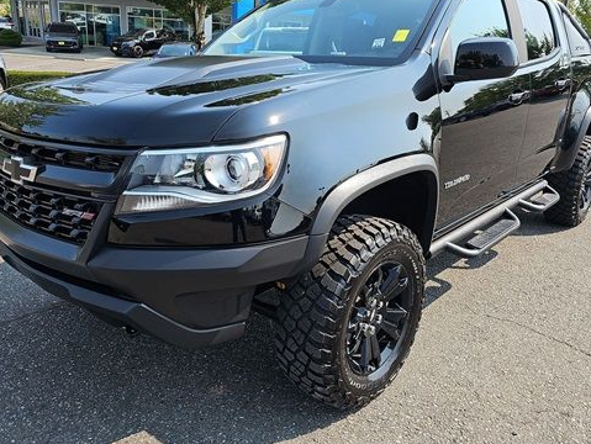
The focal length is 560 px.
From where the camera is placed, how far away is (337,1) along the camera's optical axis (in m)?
3.42

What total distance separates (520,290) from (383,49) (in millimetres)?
1991

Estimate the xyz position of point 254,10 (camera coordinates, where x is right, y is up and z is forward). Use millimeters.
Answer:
(-288, 1495, 3975)

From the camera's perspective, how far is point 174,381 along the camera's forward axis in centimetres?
266

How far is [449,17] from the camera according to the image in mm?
2892

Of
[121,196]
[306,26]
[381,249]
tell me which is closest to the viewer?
[121,196]

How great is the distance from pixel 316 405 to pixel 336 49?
1.84 metres

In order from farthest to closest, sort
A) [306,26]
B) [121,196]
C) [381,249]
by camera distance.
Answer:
[306,26]
[381,249]
[121,196]

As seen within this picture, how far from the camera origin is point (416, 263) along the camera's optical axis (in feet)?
8.44

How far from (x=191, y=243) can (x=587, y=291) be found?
10.1 ft

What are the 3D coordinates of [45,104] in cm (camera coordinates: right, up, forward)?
(-101, 48, 227)

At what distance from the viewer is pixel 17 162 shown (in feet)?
7.41

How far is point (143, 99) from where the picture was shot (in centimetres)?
213

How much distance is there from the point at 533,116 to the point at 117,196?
9.57 ft

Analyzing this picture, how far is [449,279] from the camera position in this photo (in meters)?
3.93

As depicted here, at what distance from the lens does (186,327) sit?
2.02 metres

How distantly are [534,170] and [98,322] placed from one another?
3.20m

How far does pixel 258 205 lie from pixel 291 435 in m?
1.03

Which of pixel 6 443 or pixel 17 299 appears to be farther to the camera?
pixel 17 299

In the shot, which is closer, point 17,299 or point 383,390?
point 383,390

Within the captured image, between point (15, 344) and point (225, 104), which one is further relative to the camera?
point (15, 344)

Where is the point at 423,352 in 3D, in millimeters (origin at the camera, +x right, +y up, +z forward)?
(683, -693, 2995)

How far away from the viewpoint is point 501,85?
10.6ft
